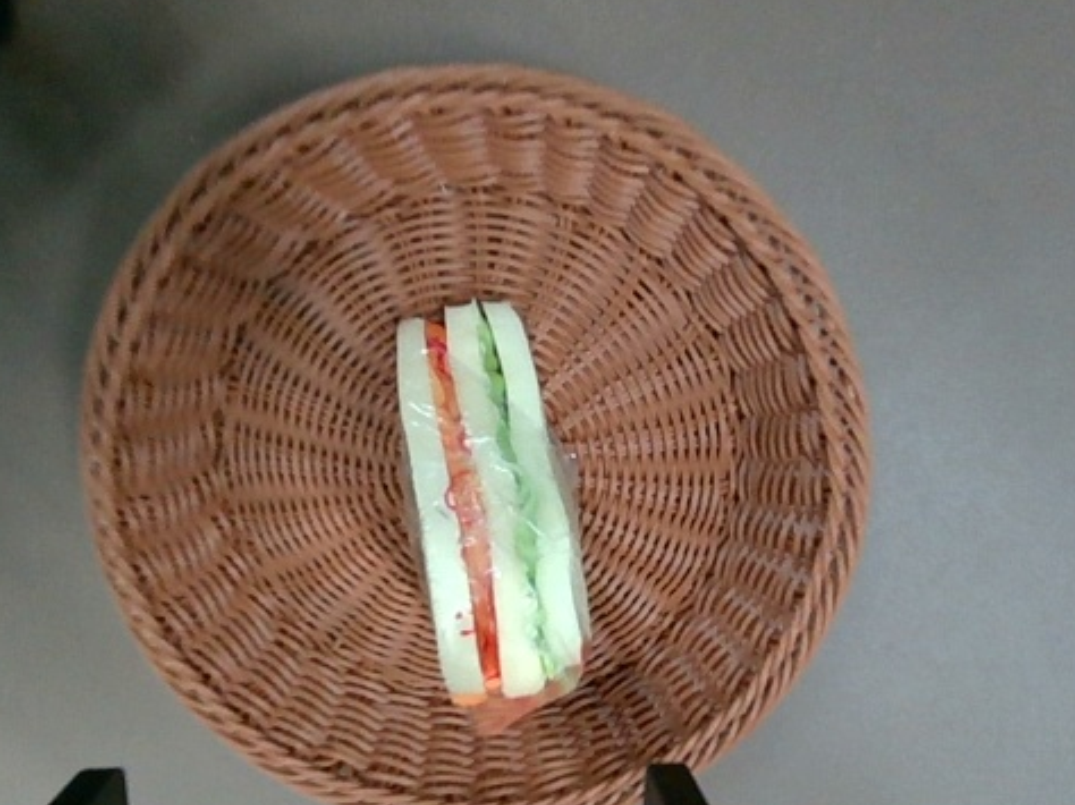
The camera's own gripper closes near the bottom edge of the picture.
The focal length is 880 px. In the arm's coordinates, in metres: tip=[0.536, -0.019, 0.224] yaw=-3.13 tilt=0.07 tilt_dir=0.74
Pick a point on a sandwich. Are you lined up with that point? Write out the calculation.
Sandwich: at (495, 513)
Spot straight below the gripper: (486, 577)
Offset right in the picture ≈ 0.002 m
Offset up in the picture ≈ 0.017 m
Picture right, in the arm's axes = (cos(yaw), sin(yaw)) = (cos(-3.13), sin(-3.13)) = (-1.000, -0.012)
Picture up, in the arm's axes = (-sin(yaw), cos(yaw)) = (0.012, -1.000)
Move = offset right * picture right + offset up * picture up = 0.002 * (-1.000, -0.012) + 0.017 * (0.012, -1.000) = (-0.002, -0.017) m
Target = tip + move = (0.536, -0.019) + (-0.002, -0.017) = (0.534, -0.036) m
Distance to move = sqrt((-0.002)^2 + (-0.017)^2) = 0.017 m
Lined up (within 0.02 m)? 0.017 < 0.02, so yes
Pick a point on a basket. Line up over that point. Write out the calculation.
Basket: at (230, 386)
Spot straight below the gripper: (486, 577)
Offset right in the picture ≈ -0.112 m
Offset up in the picture ≈ 0.050 m
Picture right, in the arm's axes = (cos(yaw), sin(yaw)) = (cos(-3.13), sin(-3.13)) = (-1.000, -0.012)
Picture up, in the arm's axes = (-sin(yaw), cos(yaw)) = (0.012, -1.000)
Move = offset right * picture right + offset up * picture up = -0.112 * (-1.000, -0.012) + 0.050 * (0.012, -1.000) = (0.113, -0.049) m
Target = tip + move = (0.536, -0.019) + (0.113, -0.049) = (0.649, -0.068) m
Distance to move = sqrt(0.113^2 + (-0.049)^2) = 0.123 m
Lined up before the move (within 0.02 m)? 0.123 >= 0.02, so no
